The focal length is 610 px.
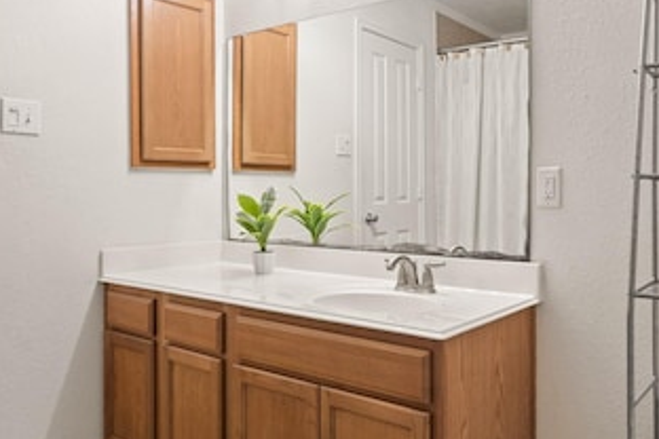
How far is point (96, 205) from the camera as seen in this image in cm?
240

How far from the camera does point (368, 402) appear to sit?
155 centimetres

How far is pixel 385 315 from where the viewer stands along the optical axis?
157 centimetres

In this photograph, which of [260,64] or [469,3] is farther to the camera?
[260,64]

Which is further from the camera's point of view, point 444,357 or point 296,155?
point 296,155

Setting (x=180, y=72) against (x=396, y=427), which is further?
(x=180, y=72)

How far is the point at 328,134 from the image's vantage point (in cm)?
234

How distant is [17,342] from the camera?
224cm

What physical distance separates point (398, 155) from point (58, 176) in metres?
1.19

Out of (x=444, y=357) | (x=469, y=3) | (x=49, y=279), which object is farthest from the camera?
(x=49, y=279)

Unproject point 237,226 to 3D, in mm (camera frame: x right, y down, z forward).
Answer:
(-376, 28, 2743)

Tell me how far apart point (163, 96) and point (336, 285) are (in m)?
1.07

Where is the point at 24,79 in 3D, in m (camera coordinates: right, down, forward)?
(-1.00, -0.47, 2.21)

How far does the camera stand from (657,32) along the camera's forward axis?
1527mm

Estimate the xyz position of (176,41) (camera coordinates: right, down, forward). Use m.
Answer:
(-0.60, -0.73, 2.58)

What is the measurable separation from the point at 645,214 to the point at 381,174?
3.00 feet

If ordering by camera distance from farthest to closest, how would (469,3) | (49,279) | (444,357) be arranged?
(49,279)
(469,3)
(444,357)

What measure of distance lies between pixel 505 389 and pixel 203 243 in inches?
59.7

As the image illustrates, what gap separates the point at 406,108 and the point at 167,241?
1159 mm

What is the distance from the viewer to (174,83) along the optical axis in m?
2.58

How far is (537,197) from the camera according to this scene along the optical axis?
1765mm

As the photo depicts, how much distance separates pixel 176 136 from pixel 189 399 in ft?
3.50

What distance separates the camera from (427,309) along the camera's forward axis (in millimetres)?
1676
